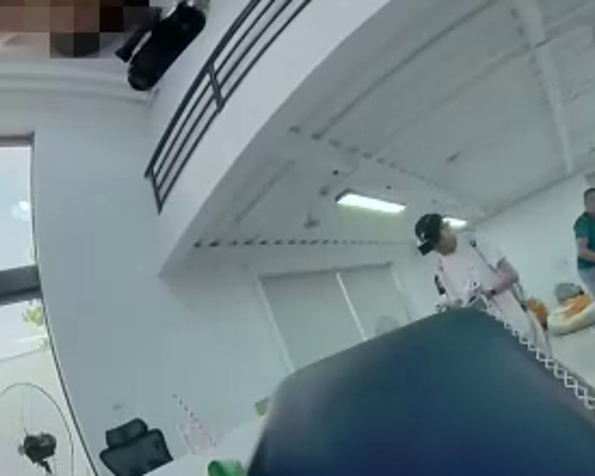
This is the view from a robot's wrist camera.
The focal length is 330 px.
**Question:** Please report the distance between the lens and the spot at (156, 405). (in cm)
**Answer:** 301.1cm or so.

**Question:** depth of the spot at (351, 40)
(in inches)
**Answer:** 71.3in from the camera.

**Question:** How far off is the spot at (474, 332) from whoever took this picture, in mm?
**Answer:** 252mm.

